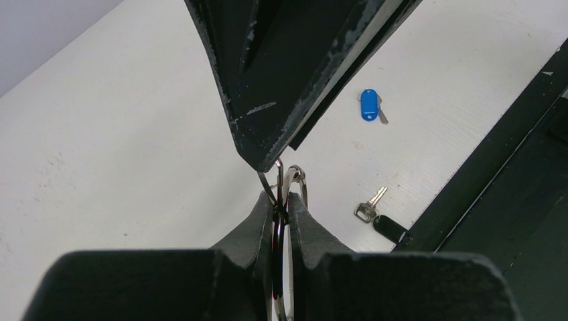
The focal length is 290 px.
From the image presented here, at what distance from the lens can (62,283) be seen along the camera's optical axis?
0.031 meters

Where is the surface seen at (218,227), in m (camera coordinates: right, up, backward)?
(-0.092, -0.084, -0.384)

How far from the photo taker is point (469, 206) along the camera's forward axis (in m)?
0.341

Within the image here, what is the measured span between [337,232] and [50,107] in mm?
564

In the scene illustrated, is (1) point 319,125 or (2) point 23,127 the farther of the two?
(2) point 23,127

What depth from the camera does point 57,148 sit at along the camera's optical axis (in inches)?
19.31

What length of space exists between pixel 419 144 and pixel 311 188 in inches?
6.01

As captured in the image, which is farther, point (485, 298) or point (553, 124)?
point (553, 124)

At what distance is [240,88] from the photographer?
0.294ft

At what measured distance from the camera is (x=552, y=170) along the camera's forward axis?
1.107 ft

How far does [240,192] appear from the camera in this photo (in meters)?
0.398

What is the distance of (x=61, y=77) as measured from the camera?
560mm

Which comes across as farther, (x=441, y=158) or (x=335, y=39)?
(x=441, y=158)

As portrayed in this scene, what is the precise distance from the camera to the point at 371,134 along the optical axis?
0.395 m

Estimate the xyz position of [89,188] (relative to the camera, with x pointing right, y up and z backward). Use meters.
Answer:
(-0.307, -0.040, -0.446)

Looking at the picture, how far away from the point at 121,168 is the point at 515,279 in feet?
1.749

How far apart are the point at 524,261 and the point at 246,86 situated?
1.212 ft

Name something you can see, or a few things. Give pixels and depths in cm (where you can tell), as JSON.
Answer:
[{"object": "metal keyring", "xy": [294, 176]}, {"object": "blue-capped key", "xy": [369, 106], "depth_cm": 40.5}, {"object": "black-headed key", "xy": [383, 223], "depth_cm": 34.6}]
